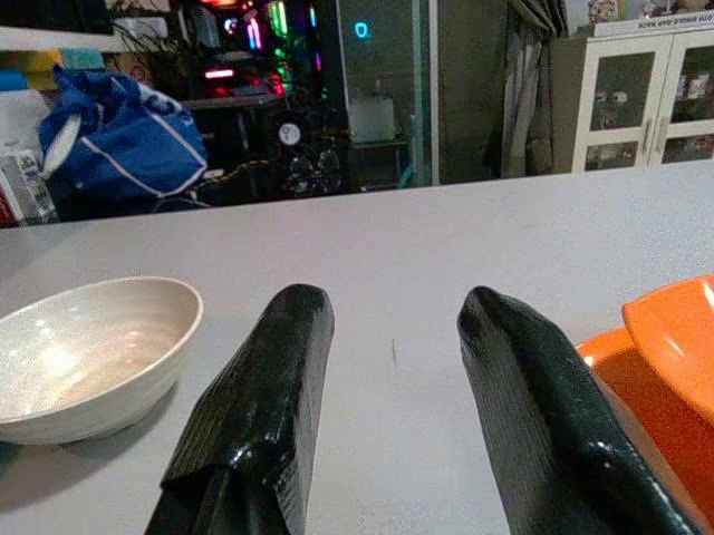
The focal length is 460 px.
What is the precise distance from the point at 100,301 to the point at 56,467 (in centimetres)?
12.0

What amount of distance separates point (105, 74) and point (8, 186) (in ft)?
0.806

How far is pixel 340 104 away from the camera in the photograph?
1154mm

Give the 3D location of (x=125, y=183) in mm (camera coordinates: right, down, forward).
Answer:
(-416, -147, 794)

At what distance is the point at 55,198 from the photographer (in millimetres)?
802

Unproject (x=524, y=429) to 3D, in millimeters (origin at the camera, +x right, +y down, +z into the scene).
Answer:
(24, 24, 68)

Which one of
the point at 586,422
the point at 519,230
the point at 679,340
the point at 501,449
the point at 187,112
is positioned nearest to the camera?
the point at 586,422

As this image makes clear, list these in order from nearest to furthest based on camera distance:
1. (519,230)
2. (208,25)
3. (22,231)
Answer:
(519,230)
(22,231)
(208,25)

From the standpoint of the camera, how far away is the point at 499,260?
0.465 m

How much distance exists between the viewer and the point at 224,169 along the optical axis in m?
0.960

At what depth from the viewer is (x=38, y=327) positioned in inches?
12.49

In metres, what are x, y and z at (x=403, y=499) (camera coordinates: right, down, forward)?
(0.020, 0.117, 0.229)

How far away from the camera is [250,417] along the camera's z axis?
6.0cm

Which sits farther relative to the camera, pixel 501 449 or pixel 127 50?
pixel 127 50

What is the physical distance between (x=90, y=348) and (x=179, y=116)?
2.181ft

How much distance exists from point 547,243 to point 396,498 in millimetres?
347

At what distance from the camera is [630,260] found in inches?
17.29

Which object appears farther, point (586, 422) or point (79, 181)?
point (79, 181)

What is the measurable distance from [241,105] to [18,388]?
0.839 meters

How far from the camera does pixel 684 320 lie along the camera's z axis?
274mm

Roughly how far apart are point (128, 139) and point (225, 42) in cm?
50.4

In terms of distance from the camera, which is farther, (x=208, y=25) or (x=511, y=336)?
(x=208, y=25)

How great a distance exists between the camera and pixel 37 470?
0.266 metres
